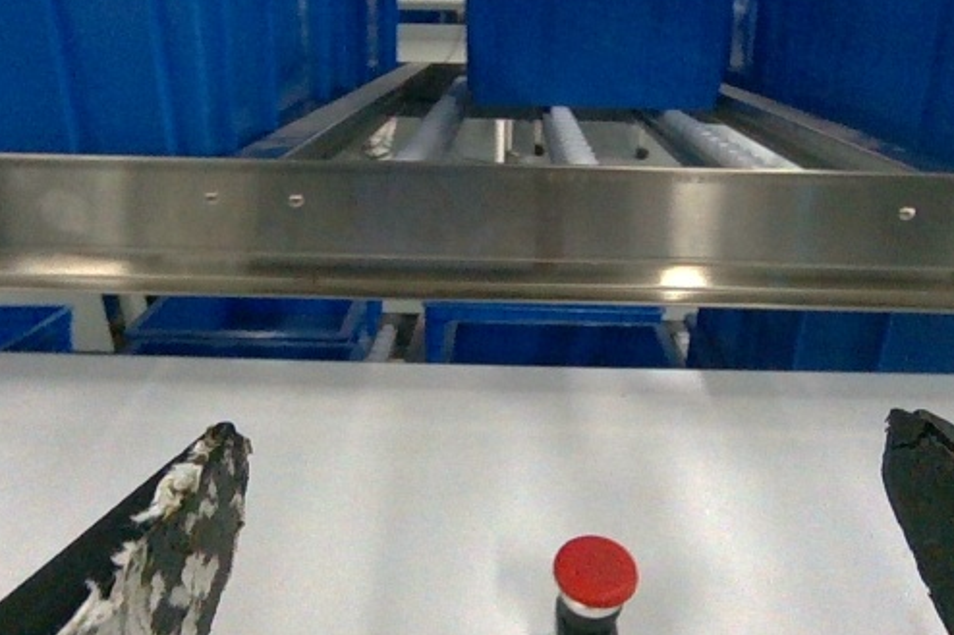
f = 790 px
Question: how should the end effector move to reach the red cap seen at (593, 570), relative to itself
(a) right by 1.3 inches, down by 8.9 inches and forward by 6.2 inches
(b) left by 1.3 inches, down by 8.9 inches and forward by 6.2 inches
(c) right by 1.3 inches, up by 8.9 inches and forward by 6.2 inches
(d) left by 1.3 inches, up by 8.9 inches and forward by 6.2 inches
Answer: (a) right by 1.3 inches, down by 8.9 inches and forward by 6.2 inches

